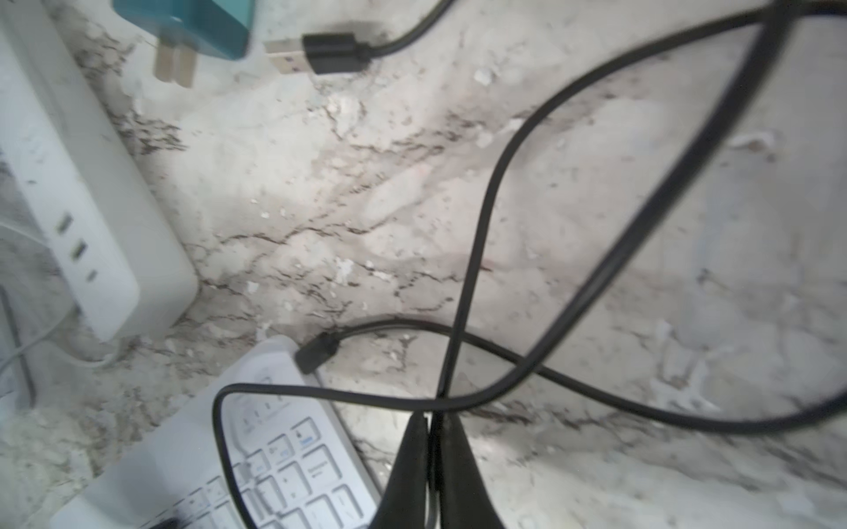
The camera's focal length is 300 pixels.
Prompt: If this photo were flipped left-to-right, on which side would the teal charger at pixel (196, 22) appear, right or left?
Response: right

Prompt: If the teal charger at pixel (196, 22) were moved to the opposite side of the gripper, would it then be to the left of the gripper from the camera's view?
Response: no

